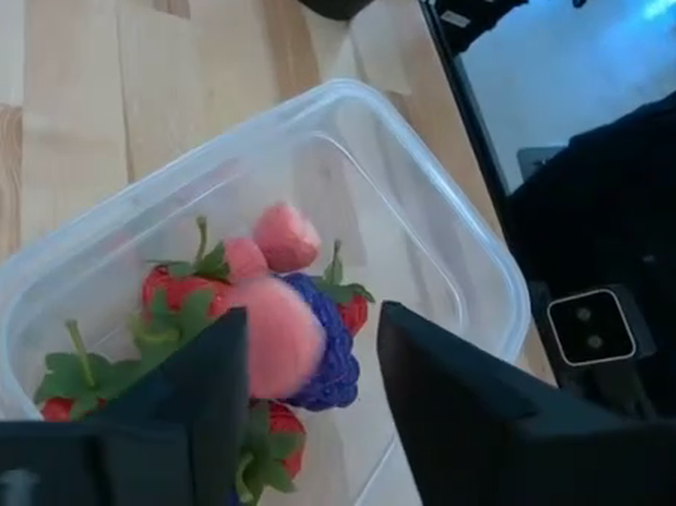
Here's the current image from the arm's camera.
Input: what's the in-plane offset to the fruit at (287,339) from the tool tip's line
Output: Left 4 millimetres and down 31 millimetres.
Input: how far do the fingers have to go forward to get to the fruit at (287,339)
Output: 45 millimetres.
